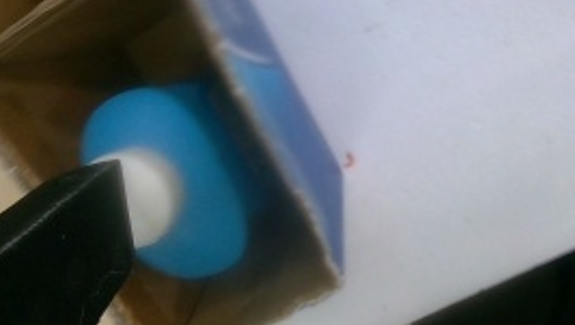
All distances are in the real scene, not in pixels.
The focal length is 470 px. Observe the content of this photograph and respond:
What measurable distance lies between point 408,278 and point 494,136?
0.127 metres

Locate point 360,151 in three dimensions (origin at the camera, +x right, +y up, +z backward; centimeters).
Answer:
(5.3, 0.8, -33.8)

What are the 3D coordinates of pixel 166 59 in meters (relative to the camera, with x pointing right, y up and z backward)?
(-0.083, 0.072, -0.329)

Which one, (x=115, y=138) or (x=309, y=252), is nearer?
(x=115, y=138)

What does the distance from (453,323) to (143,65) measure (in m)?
0.389

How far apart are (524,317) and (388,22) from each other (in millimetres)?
331

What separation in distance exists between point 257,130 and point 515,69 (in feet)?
0.739

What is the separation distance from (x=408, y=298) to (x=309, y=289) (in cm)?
19.9

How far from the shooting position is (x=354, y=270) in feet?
1.194

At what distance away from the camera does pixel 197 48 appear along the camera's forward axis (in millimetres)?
325

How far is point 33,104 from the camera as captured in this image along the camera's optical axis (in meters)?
0.212

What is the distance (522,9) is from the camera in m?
0.303

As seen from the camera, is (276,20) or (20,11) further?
(276,20)

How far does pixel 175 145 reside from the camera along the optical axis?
0.171 metres

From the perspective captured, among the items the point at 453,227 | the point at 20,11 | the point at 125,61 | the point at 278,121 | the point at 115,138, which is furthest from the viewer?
the point at 453,227

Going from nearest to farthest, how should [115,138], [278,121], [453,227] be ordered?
1. [115,138]
2. [278,121]
3. [453,227]

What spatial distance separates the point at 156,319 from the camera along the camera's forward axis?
21.9 cm

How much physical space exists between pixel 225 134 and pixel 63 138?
8.1cm

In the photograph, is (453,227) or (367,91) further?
(453,227)

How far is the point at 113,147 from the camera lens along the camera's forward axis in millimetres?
172

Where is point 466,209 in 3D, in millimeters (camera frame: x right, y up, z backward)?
(134, -36, -344)

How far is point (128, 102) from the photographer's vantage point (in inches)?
7.02

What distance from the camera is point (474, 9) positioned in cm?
30.6
